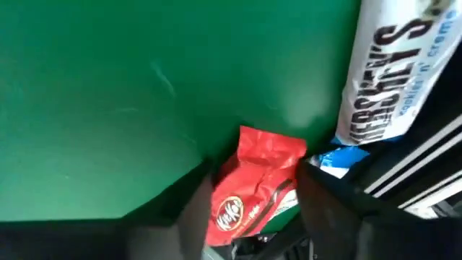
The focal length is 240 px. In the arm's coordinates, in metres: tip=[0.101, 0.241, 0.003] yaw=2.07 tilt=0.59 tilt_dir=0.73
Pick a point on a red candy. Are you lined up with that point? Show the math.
Red candy: at (257, 183)
Where the gripper would land: (258, 171)
Error right in the picture ≈ -0.001 m
Error up in the picture ≈ -0.003 m
Picture right, in the arm's axes = (cos(yaw), sin(yaw)) = (cos(2.07), sin(2.07)) = (-0.479, 0.878)
Picture up, in the arm's axes = (-sin(yaw), cos(yaw)) = (-0.878, -0.479)
Move = error right · picture right + error up · picture up = -0.001 · (-0.479, 0.878) + (-0.003) · (-0.878, -0.479) = (0.003, 0.001) m
Goal = tip + move = (0.101, 0.241) + (0.003, 0.001) = (0.104, 0.242) m
Distance to move = √(0.003² + 0.001²) = 0.003 m
Lined up (within 0.02 m)? 0.003 < 0.02, so yes
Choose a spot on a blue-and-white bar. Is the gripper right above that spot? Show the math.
Blue-and-white bar: at (393, 76)
Where the gripper would land: (258, 171)
Error right in the picture ≈ 0.042 m
Error up in the picture ≈ 0.049 m
Picture right, in the arm's axes = (cos(yaw), sin(yaw)) = (cos(2.07), sin(2.07)) = (-0.479, 0.878)
Picture up, in the arm's axes = (-sin(yaw), cos(yaw)) = (-0.878, -0.479)
Move = error right · picture right + error up · picture up = 0.042 · (-0.479, 0.878) + 0.049 · (-0.878, -0.479) = (-0.063, 0.013) m
Goal = tip + move = (0.101, 0.241) + (-0.063, 0.013) = (0.038, 0.254) m
Distance to move = √((-0.063)² + 0.013²) = 0.064 m
Lined up (within 0.02 m)? 0.064 ≥ 0.02, so no
